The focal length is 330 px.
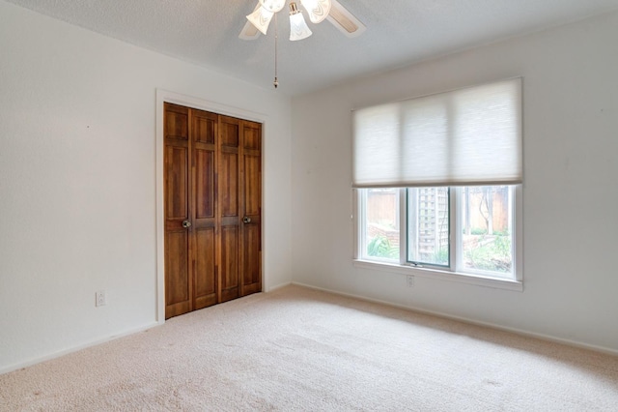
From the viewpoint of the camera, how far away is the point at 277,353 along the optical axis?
2562mm

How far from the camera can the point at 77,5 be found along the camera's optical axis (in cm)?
235

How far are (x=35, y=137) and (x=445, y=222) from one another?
11.8ft

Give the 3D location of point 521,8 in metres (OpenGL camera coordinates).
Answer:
(1.57, 1.45, -2.42)

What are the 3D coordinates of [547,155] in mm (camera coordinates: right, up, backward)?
(1979, 421, -2729)

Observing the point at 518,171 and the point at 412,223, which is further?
the point at 412,223

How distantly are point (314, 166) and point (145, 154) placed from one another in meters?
2.05

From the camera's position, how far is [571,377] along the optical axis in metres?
2.19

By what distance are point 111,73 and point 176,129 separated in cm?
71

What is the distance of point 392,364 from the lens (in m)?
2.39

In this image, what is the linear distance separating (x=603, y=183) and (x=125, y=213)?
12.9 ft

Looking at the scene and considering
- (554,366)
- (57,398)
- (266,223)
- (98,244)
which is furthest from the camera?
(266,223)

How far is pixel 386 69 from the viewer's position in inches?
140

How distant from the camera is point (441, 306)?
3.30m

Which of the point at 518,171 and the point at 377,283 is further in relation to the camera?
the point at 377,283

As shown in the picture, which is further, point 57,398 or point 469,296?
point 469,296

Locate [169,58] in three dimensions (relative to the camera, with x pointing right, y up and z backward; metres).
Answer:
(-1.38, 1.45, -3.24)

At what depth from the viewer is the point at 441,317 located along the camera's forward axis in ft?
10.7

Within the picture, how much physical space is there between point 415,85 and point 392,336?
2485 mm

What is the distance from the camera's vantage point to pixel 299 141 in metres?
4.51

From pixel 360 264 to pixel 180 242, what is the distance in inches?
79.9

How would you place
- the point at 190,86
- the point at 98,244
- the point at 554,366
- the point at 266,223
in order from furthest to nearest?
the point at 266,223 → the point at 190,86 → the point at 98,244 → the point at 554,366

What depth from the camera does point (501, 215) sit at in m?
3.00
